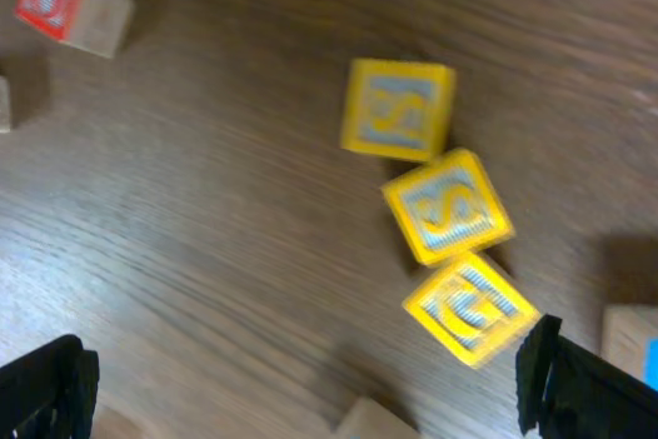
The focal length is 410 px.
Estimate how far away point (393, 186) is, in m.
0.14
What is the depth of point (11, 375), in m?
0.07
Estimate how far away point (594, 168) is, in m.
0.14
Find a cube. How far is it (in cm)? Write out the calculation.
Pixel: (399, 96)
Edges: (346, 100), (449, 116)
Apparent span = sqrt((449 - 346)^2 + (116 - 100)^2) = 104 px
Real span: about 3.4 cm
Distance from the camera = focal length * real span / apparent span = 410 * 3.4 / 104 = 13.4 cm
